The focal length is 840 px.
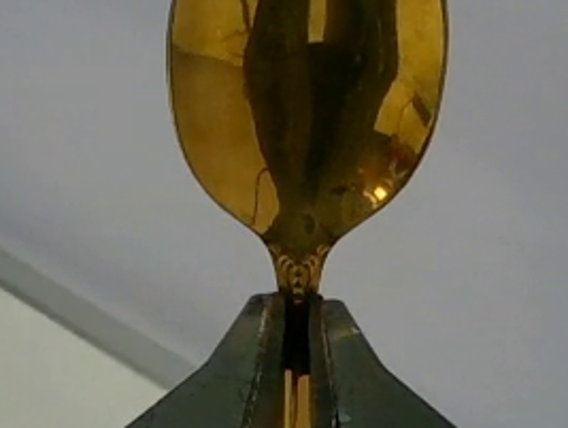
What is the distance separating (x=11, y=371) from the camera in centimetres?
50.6

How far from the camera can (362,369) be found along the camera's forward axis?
0.105 meters

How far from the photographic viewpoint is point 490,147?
36.4cm

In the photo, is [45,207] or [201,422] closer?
[201,422]

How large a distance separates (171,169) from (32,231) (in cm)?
15.4

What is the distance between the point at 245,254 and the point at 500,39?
0.659ft

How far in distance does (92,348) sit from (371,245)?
0.206 m

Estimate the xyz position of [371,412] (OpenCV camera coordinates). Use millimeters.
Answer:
(9, 21, 91)

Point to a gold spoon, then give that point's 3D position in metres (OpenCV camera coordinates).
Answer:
[307, 33], at (0.004, -0.027, 0.124)

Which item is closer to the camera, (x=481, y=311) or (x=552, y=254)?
(x=552, y=254)

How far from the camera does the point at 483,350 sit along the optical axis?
416 millimetres

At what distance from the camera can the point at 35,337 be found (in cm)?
53.0

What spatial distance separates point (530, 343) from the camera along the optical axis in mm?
399

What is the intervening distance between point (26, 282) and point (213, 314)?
0.153 m

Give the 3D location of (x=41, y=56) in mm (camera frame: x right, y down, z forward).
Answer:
(-142, -93, 493)

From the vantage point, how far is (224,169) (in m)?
0.128

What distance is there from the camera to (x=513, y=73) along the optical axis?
34.2 cm

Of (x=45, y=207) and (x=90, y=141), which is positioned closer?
(x=90, y=141)
